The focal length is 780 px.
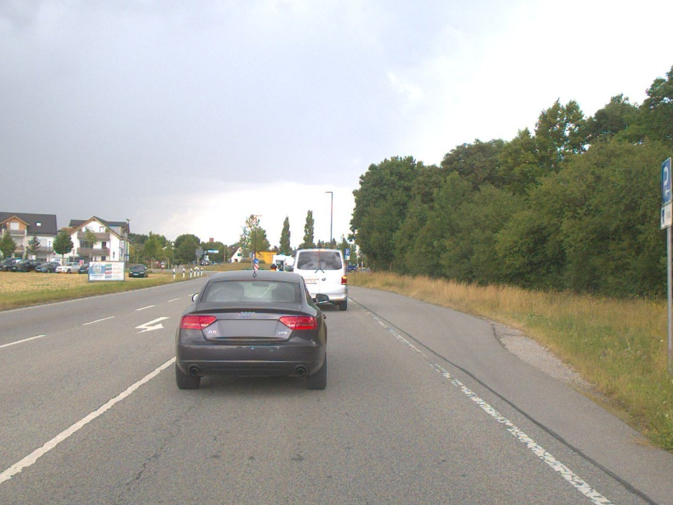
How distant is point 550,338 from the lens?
679 inches

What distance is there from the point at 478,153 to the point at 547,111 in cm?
1675

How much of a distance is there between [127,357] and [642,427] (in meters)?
8.15

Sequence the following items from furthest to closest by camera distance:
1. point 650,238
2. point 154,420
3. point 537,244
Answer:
point 537,244 > point 650,238 > point 154,420

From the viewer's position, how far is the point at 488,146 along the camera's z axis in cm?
7391

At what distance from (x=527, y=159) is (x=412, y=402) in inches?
1896

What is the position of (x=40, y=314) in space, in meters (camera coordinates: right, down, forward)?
(-8.90, 1.79, 23.30)

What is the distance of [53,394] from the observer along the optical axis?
906 centimetres

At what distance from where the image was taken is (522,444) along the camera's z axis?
678 centimetres

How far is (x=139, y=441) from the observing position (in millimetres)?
6723

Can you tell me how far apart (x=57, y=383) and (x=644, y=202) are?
71.3 feet

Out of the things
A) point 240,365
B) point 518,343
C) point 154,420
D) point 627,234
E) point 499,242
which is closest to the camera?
point 154,420

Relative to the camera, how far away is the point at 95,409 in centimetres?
810

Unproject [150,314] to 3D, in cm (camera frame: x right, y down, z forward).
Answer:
(-569, 182, 2378)

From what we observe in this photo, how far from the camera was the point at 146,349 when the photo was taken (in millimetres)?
13907

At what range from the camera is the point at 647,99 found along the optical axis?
153ft

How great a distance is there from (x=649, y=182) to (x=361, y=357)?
57.5 ft

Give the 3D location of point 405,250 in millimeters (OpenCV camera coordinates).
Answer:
(5716, -127, 64034)

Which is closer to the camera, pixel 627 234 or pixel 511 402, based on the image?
pixel 511 402

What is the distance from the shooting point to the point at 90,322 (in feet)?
67.2

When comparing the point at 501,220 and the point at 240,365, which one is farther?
the point at 501,220

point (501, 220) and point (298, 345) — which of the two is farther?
point (501, 220)

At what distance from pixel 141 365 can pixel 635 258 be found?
76.8 ft
